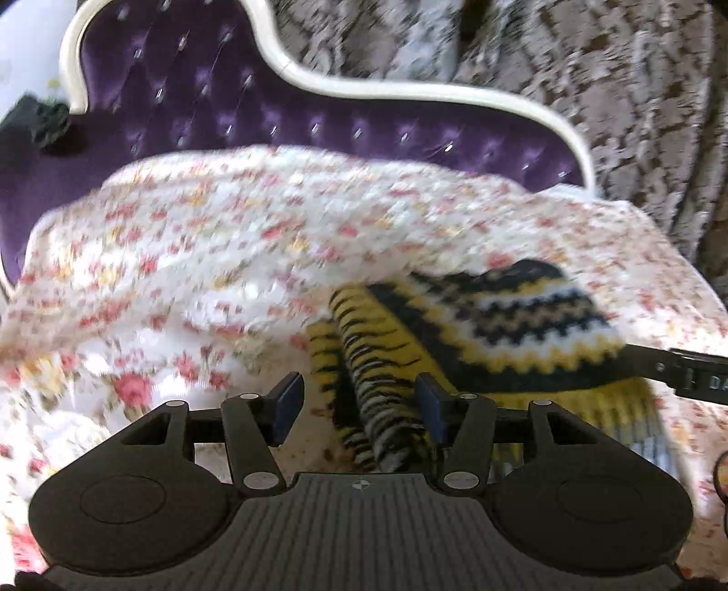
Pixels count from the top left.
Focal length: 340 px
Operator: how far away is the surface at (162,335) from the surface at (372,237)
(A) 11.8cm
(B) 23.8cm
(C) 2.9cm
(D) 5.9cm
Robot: (B) 23.8cm
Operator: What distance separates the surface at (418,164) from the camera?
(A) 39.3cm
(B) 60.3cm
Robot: (B) 60.3cm
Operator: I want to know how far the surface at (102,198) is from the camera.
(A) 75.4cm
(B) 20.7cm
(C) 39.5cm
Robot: (C) 39.5cm
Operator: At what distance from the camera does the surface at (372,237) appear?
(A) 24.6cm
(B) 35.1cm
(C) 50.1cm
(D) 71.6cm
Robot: (B) 35.1cm
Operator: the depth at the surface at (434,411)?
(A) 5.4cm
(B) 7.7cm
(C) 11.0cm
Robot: (C) 11.0cm
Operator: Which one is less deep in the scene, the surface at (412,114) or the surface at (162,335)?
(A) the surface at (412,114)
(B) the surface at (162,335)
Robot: (B) the surface at (162,335)
